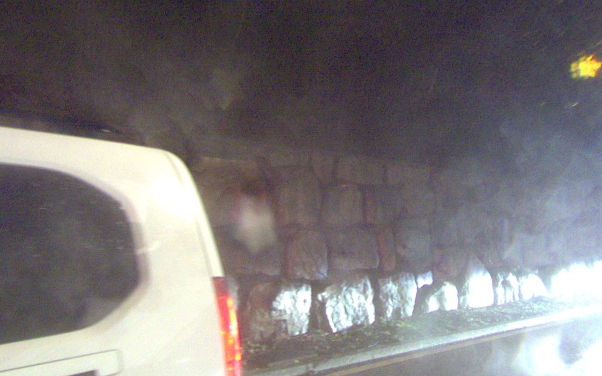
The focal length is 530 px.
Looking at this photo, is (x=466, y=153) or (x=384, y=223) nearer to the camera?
(x=384, y=223)

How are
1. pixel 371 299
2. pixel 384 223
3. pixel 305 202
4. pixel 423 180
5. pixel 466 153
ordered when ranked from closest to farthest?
pixel 305 202 < pixel 371 299 < pixel 384 223 < pixel 423 180 < pixel 466 153

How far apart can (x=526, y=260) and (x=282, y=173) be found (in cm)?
687

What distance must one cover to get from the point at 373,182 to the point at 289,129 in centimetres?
422

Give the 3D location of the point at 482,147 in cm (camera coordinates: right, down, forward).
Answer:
(647, -137, 1942)

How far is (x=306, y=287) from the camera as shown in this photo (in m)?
7.06

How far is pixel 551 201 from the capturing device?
12.5 metres

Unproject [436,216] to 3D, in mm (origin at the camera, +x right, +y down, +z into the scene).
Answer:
(2365, 495, 9423)

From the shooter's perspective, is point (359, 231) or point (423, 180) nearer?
point (359, 231)

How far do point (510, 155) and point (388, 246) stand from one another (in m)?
14.5

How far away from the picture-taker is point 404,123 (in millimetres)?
18653

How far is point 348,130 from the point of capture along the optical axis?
14.5m

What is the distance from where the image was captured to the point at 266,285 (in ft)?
21.9

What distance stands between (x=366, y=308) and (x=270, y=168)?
2475 mm

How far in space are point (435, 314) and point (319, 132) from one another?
5.88 meters

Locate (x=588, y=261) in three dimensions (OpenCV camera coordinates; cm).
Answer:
(706, 174, 1331)

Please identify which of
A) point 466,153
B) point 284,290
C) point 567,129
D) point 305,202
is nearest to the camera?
point 284,290

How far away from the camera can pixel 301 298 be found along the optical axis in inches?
273

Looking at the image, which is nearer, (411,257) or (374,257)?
(374,257)

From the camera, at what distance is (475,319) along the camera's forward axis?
843cm

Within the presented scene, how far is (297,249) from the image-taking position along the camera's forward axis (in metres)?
7.14

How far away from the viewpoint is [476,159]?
18531 millimetres

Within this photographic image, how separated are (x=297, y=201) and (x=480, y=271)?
4.62 meters
